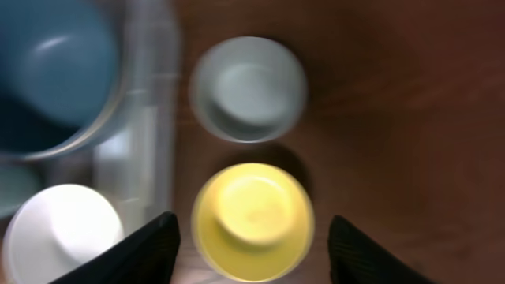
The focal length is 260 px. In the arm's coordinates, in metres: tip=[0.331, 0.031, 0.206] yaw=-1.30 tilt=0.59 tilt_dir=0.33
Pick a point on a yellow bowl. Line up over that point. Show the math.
Yellow bowl: at (253, 220)
Where the gripper would land: (258, 198)
Error right in the picture ≈ -0.006 m
Error up in the picture ≈ -0.025 m
Picture right, in the arm's axes = (cos(yaw), sin(yaw)) = (cos(-1.30), sin(-1.30)) = (0.267, -0.964)
Picture up, in the arm's axes = (-sin(yaw), cos(yaw)) = (0.964, 0.267)
Move = error right × picture right + error up × picture up = -0.006 × (0.267, -0.964) + (-0.025) × (0.964, 0.267) = (-0.026, -0.001) m
Target = tip + move = (0.331, 0.031) + (-0.026, -0.001) = (0.305, 0.030) m
Length of the move = √((-0.026)² + (-0.001)²) = 0.026 m
Lined up to begin with (within 0.02 m)? 0.026 ≥ 0.02, so no
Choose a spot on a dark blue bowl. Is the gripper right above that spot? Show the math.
Dark blue bowl: at (58, 47)
Where the gripper would land: (258, 198)
Error right in the picture ≈ -0.235 m
Error up in the picture ≈ 0.175 m
Picture right, in the arm's axes = (cos(yaw), sin(yaw)) = (cos(-1.30), sin(-1.30)) = (0.267, -0.964)
Picture up, in the arm's axes = (-sin(yaw), cos(yaw)) = (0.964, 0.267)
Move = error right × picture right + error up × picture up = -0.235 × (0.267, -0.964) + 0.175 × (0.964, 0.267) = (0.106, 0.273) m
Target = tip + move = (0.331, 0.031) + (0.106, 0.273) = (0.437, 0.304) m
Length of the move = √(0.106² + 0.273²) = 0.293 m
Lined up (within 0.02 m)? 0.293 ≥ 0.02, so no
